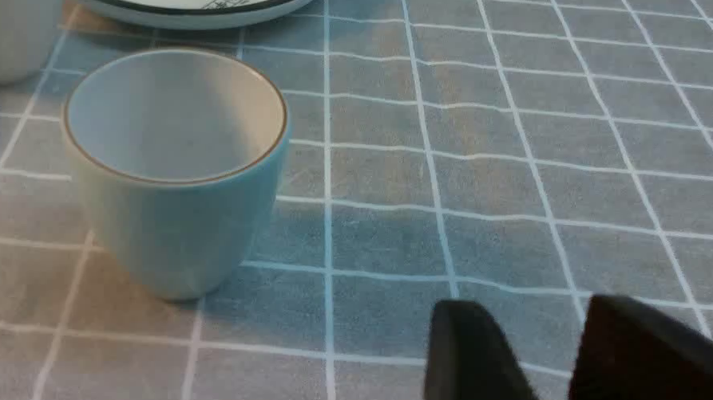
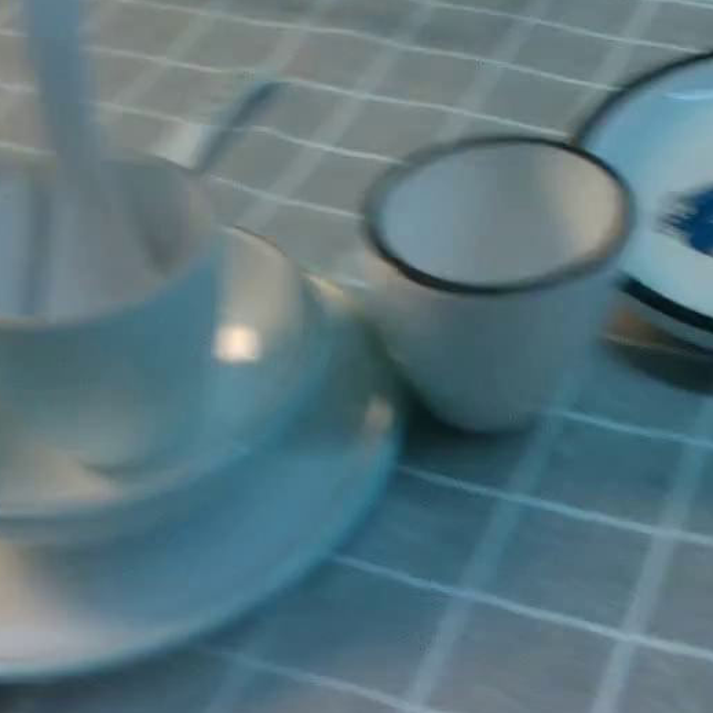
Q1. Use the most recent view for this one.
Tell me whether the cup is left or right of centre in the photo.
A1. right

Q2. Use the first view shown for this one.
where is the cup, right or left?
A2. left

